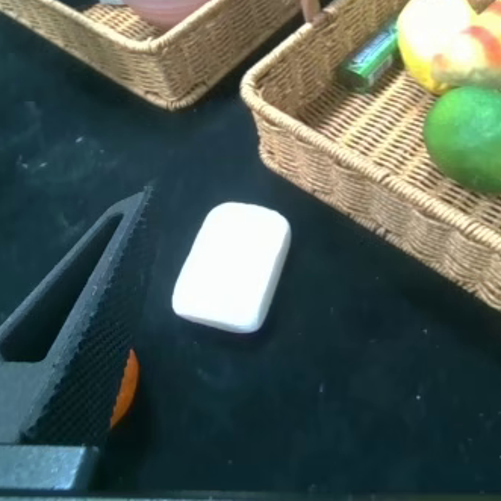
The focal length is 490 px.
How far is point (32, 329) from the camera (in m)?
0.088
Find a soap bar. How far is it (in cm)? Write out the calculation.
Position in the image: (239, 248)
Endpoints: (212, 326), (252, 204)
Size in pixels = sqrt((252 - 212)**2 + (326 - 204)**2) = 128 px
Real size ~ 8.7 cm
Distance from the camera = focal length * real size / size in pixels = 490 * 8.7 / 128 = 33.3 cm
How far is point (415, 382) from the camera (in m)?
0.288
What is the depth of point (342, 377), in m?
0.294
